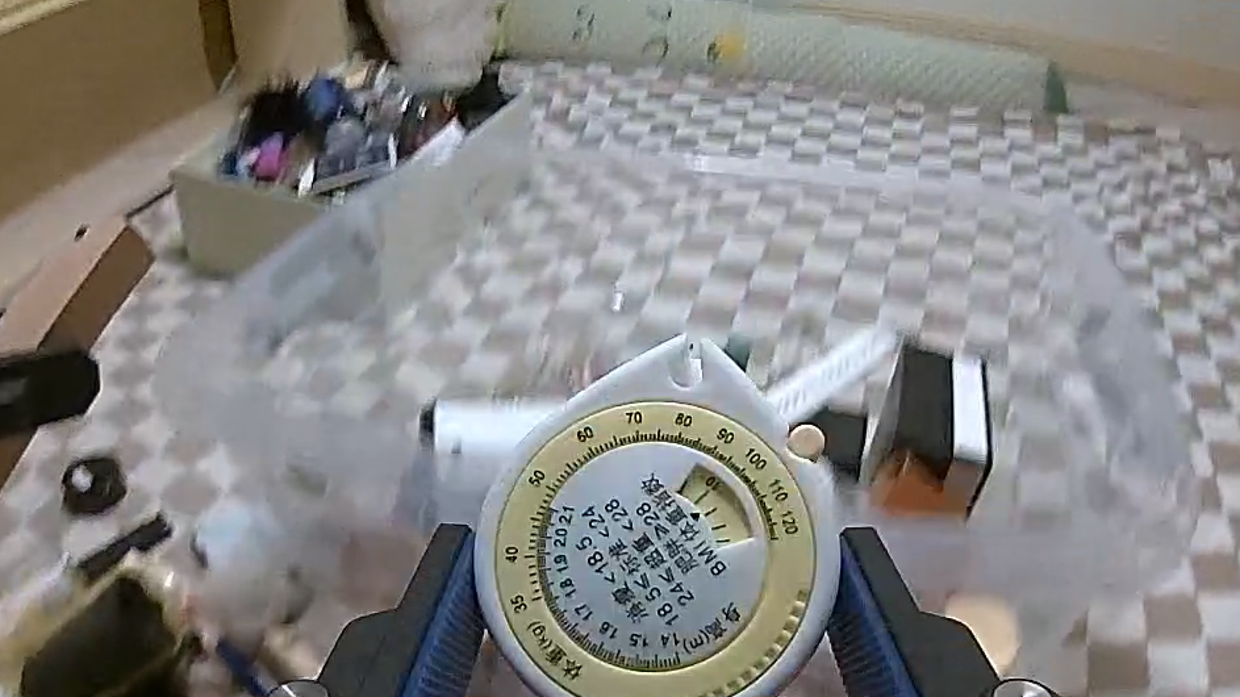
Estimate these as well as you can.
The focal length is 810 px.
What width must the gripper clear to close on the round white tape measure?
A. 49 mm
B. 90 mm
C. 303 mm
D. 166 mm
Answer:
A.
